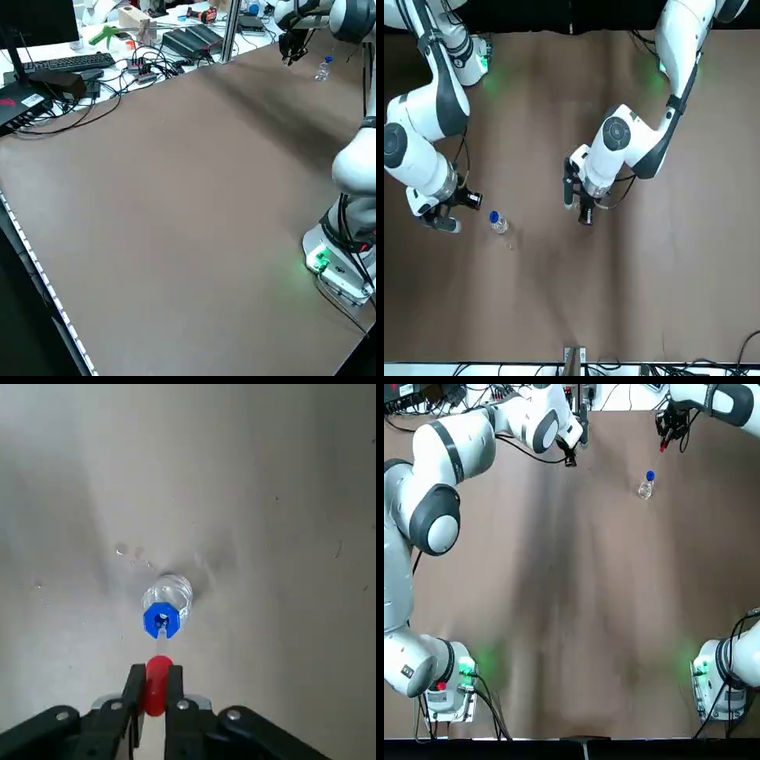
Q1. Tell me how far into the scene the blue collar at x=162, y=617 sits, measured from the camera. Tell me briefly.
A1. I'd estimate 296 mm.

